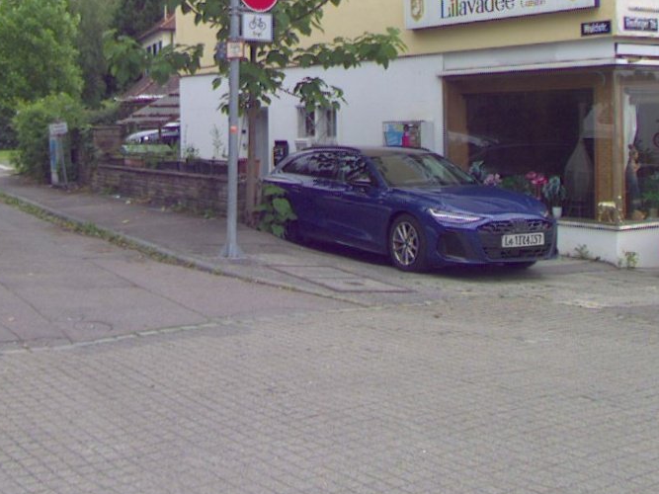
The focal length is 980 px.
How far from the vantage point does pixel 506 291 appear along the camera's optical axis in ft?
34.4

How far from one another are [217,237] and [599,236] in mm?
5222

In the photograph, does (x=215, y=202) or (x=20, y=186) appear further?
(x=20, y=186)

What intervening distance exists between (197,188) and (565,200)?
5.42m

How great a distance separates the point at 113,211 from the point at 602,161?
715 centimetres

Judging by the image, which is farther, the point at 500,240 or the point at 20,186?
the point at 20,186

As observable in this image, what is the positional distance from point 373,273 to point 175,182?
597 centimetres

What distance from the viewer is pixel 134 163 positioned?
1816cm

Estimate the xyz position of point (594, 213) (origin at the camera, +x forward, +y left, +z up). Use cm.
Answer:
(1452, -360, 50)

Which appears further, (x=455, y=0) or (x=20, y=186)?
(x=20, y=186)

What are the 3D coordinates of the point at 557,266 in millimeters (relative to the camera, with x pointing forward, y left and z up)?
(13095, -2796, -192)

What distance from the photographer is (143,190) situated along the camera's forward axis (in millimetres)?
17316

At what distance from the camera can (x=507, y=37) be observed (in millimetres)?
14831

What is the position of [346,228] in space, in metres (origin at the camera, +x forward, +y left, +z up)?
(13.00, -0.18, 0.24)

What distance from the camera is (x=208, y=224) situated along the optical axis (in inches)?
532

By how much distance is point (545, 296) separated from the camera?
33.8 ft

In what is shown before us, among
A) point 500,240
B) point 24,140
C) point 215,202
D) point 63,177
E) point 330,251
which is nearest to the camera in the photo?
point 500,240

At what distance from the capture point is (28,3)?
42060 millimetres

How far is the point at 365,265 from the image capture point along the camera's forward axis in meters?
11.6

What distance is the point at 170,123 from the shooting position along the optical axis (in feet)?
85.8

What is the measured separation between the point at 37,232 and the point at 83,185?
22.8ft

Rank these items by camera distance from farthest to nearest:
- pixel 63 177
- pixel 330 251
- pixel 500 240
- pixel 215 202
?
pixel 63 177 → pixel 215 202 → pixel 330 251 → pixel 500 240

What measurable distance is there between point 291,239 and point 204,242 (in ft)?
4.88
